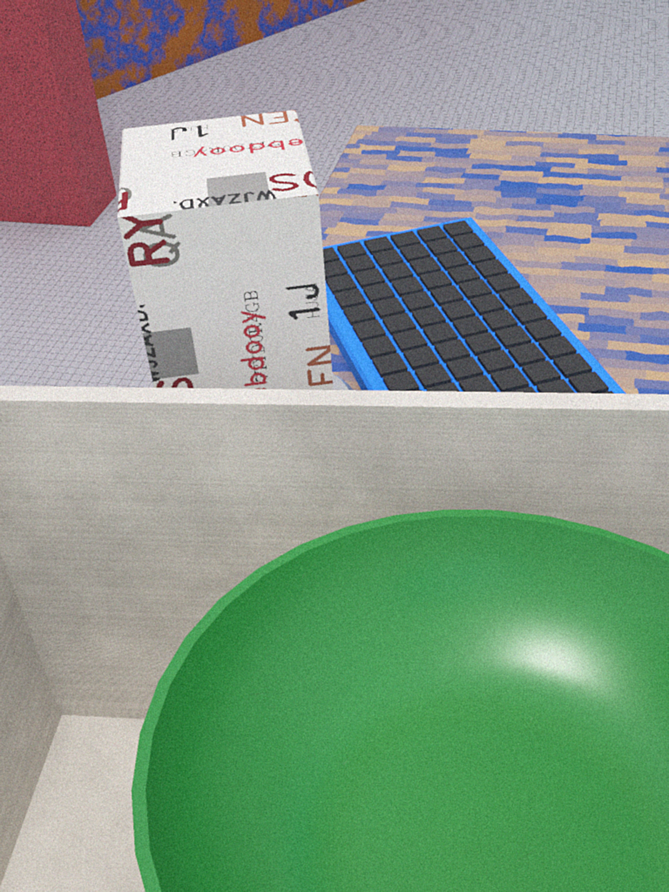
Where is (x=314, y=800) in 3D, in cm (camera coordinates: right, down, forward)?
(-0.5, 8.8, 26.0)

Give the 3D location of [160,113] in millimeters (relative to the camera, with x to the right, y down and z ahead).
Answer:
(-499, -954, 3004)

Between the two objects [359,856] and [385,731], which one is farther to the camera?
[385,731]

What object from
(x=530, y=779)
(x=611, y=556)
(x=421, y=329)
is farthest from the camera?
(x=421, y=329)

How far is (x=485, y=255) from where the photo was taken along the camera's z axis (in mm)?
682

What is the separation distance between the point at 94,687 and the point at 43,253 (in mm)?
2137

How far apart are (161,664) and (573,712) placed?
0.602ft

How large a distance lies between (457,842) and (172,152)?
248 millimetres

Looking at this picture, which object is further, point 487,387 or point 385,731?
point 487,387

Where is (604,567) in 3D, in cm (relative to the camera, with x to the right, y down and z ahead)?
(7.6, 3.4, 29.3)

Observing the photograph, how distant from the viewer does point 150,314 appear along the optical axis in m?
0.36

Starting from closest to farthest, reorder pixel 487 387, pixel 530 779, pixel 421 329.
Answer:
pixel 530 779 < pixel 487 387 < pixel 421 329

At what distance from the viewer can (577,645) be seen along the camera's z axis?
292 mm

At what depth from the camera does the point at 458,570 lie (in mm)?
299

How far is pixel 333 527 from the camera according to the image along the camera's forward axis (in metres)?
0.35

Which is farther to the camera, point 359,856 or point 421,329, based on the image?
point 421,329

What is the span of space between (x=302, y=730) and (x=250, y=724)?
0.61 inches

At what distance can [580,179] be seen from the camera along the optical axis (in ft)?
2.60

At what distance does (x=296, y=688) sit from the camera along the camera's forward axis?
27.6 centimetres

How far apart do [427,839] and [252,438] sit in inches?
5.26

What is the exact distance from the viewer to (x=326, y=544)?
0.29 metres

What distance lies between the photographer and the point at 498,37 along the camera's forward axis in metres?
3.32

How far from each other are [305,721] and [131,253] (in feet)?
0.54
